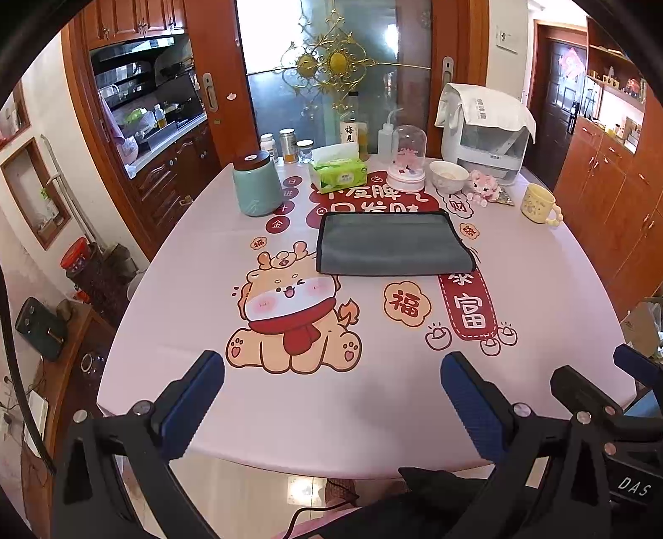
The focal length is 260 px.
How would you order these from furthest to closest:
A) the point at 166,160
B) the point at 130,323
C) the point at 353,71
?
the point at 166,160
the point at 353,71
the point at 130,323

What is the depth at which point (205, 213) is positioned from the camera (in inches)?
25.27

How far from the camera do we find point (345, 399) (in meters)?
0.316

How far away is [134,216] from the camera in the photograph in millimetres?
1064

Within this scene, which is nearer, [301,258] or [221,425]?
[221,425]

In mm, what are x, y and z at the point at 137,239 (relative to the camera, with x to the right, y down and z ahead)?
(-1106, -182, 1165)

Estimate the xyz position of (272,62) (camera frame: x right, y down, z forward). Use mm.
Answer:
(-192, -684, 632)

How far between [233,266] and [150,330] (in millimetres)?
217

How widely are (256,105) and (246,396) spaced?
2.864ft

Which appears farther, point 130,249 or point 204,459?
point 130,249

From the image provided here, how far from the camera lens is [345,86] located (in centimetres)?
68.2

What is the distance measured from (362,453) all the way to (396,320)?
208 mm

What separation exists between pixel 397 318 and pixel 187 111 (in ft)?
7.378

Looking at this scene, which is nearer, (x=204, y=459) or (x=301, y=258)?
(x=301, y=258)

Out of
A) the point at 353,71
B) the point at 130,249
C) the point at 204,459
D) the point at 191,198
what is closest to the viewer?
the point at 353,71

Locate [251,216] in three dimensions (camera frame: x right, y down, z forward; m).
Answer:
(-0.197, -0.131, 0.606)

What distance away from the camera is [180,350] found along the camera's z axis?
1.214ft

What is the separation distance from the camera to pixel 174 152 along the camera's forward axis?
141.6cm

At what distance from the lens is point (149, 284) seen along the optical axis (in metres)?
0.478

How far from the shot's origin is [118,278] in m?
1.187

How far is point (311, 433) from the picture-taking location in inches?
11.22

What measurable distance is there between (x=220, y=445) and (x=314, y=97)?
95.3 centimetres

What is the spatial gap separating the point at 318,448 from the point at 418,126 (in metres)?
0.937
